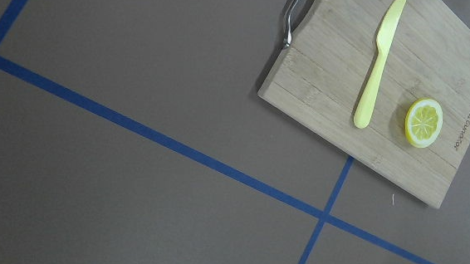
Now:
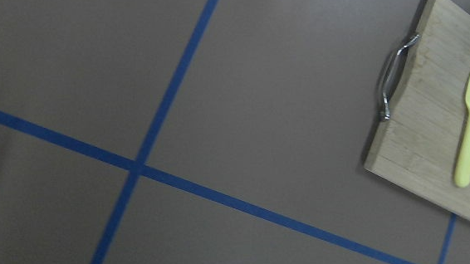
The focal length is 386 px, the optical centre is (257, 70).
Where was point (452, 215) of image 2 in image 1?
[348, 157]
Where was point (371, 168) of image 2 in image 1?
[263, 95]
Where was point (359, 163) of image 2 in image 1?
[253, 89]
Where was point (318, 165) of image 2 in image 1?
[205, 84]
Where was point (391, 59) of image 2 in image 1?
out of view
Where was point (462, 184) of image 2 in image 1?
[360, 125]
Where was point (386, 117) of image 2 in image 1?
[287, 44]
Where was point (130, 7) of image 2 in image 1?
out of view
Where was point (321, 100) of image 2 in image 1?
[217, 14]
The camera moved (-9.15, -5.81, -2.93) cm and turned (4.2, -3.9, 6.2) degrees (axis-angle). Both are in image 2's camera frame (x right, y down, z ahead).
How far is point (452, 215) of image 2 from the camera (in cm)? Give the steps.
Same point in image 1: (348, 157)
Lens distortion: small
Corrected for the turn = (348, 157) rotated by (-4.2, 3.9, -6.2) degrees = (389, 177)
Disparity in x = 389 - 452 = -63 px
Pixels from centre = 389 - 257 = 132 px
Depth = (focal length * move right - pixels from centre * move ahead) / disparity = (386 * (-9.15) - 132 * (-2.93)) / (-63) = (-3531.9 - (-386.76)) / (-63) = -3145.14 / (-63) = 49.9 cm
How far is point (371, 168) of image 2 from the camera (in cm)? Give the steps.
Same point in image 1: (263, 95)
Lens distortion: small
Corrected for the turn = (263, 95) rotated by (-4.2, 3.9, -6.2) degrees = (294, 121)
Disparity in x = 294 - 371 = -77 px
Pixels from centre = 294 - 257 = 37 px
Depth = (focal length * move right - pixels from centre * move ahead) / disparity = (386 * (-9.15) - 37 * (-2.93)) / (-77) = (-3531.9 - (-108.41)) / (-77) = -3423.49 / (-77) = 44.5 cm
